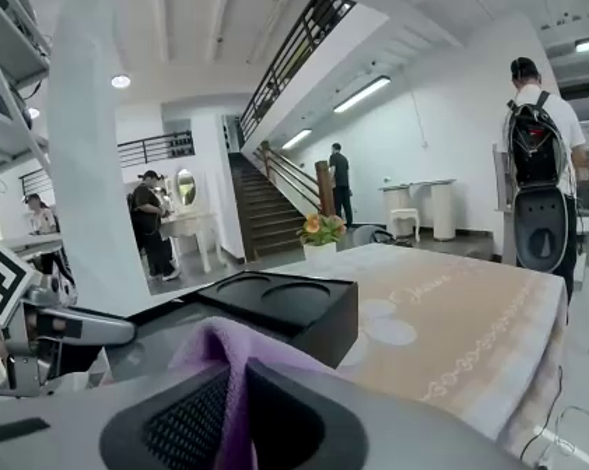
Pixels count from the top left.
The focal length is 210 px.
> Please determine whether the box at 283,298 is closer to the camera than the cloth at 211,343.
no
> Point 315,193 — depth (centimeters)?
That's 360.8 cm.
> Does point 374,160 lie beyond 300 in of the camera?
no
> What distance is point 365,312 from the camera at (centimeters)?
Looks like 32.9 cm.
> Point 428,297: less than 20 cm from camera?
no
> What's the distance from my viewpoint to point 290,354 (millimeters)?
The camera is 105 mm from point 290,354.
